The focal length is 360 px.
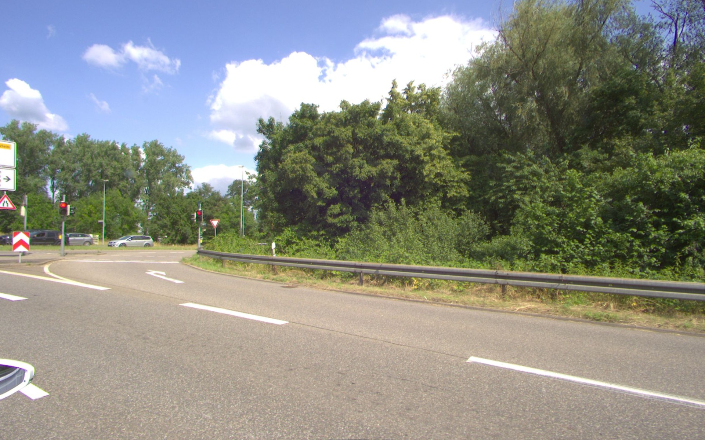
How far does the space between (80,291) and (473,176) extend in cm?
2251

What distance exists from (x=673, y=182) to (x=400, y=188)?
52.8 feet

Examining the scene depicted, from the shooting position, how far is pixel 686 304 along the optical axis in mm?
7033

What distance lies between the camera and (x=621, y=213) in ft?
34.4

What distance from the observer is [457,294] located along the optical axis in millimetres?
8943

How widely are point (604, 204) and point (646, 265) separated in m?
2.09

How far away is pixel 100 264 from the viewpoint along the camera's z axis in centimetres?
1615

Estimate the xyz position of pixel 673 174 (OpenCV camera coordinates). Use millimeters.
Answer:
(8718, -1374, 9797)

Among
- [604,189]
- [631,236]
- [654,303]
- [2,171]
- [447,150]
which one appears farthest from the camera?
[447,150]

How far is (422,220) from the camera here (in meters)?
21.9

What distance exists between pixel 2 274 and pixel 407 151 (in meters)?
20.4

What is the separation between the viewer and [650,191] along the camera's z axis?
32.5 feet

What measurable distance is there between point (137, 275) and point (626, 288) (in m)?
13.7

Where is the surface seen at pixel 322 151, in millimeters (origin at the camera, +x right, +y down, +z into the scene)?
(-1988, -4683, 23510)

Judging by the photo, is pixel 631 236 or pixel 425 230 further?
pixel 425 230

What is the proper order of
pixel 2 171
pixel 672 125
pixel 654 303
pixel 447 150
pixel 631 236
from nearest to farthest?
pixel 654 303 → pixel 631 236 → pixel 672 125 → pixel 2 171 → pixel 447 150

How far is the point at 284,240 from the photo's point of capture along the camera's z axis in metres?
22.2

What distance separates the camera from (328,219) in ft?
71.9

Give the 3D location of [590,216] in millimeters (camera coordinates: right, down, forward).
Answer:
(6947, -277, 10531)

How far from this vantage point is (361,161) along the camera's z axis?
69.2 ft

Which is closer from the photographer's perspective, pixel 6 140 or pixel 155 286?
pixel 155 286

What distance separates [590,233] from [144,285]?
12.8m
